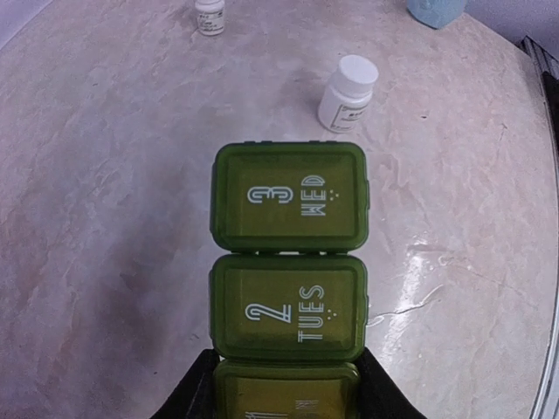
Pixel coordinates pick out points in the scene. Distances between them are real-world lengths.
- Euclidean distance point 431,342 to point 20,302: 29.9 centimeters.
- point 197,376 depth value: 7.2 centimeters.
- point 20,302 distance from viewpoint: 16.2 centimeters.
- point 231,162 ↔ point 339,228 distance: 3.3 centimeters.
